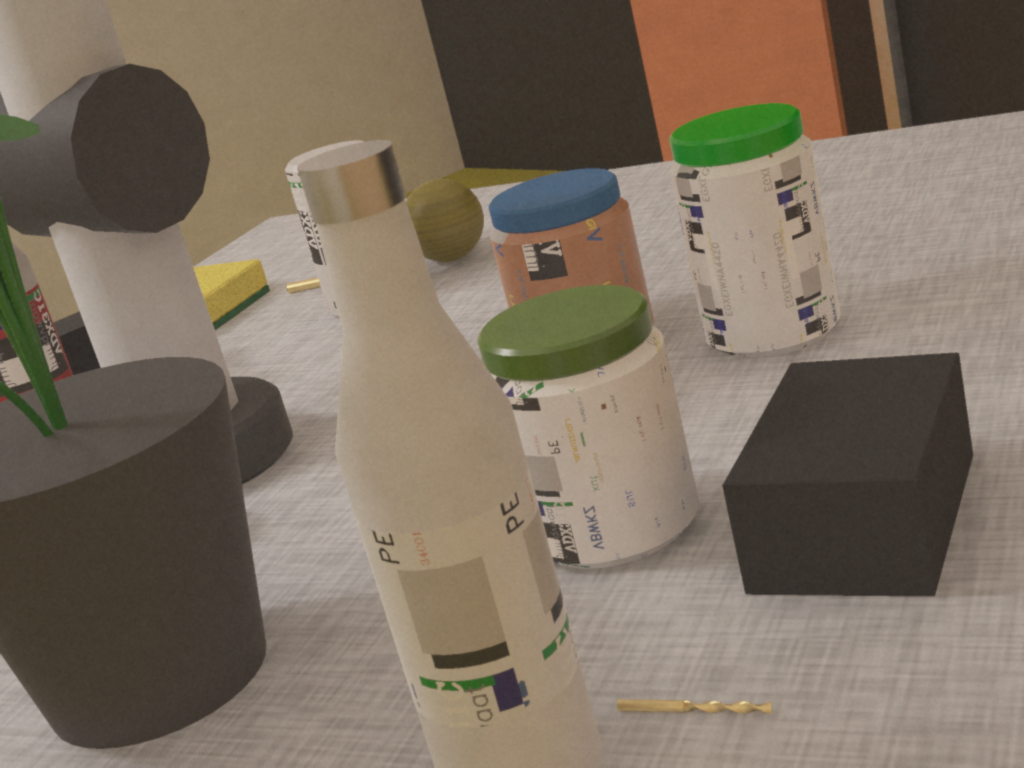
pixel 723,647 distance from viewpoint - 55.9 cm.
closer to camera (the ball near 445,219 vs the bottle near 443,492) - The bottle.
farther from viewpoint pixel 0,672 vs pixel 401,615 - Pixel 0,672.
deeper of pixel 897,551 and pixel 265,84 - Pixel 265,84.
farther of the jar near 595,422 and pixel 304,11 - Pixel 304,11.
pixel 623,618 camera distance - 59.6 cm.
